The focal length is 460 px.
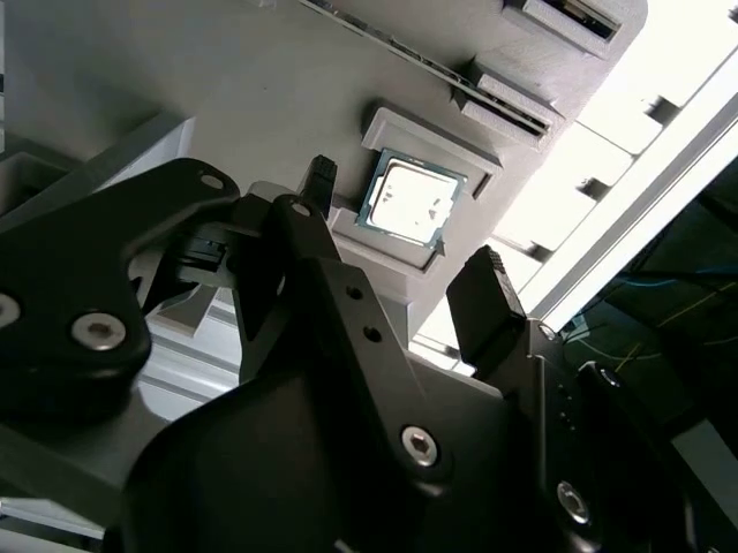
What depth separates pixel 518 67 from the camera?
0.174 meters

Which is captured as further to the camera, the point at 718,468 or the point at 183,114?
the point at 718,468

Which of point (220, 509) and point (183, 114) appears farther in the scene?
point (183, 114)

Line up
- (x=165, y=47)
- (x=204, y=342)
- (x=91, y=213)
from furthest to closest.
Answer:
(x=204, y=342), (x=165, y=47), (x=91, y=213)

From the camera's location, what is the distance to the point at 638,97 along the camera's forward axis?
18.6cm

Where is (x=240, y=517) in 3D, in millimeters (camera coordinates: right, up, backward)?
(-16, -30, -55)

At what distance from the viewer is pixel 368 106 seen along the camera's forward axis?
0.609ft

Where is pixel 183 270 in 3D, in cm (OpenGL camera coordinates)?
(-4.5, 0.1, -11.1)

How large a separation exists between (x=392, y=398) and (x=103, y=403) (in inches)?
1.64

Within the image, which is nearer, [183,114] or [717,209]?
[183,114]

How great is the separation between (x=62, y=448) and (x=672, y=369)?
166.9 centimetres

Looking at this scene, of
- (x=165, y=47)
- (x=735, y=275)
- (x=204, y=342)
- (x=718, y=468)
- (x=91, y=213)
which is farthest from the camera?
(x=718, y=468)

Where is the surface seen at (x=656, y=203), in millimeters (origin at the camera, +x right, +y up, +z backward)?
(134, 33, -210)

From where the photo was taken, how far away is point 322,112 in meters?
0.188

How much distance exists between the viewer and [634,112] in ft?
0.623

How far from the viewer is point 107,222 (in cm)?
8.2

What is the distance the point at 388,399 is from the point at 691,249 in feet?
4.377

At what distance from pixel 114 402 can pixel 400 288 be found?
181 mm

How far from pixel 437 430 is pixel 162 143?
0.507ft

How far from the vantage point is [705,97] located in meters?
0.185

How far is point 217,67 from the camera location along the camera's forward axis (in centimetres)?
18.0

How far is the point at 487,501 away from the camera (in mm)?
71

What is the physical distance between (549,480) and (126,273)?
0.250 ft
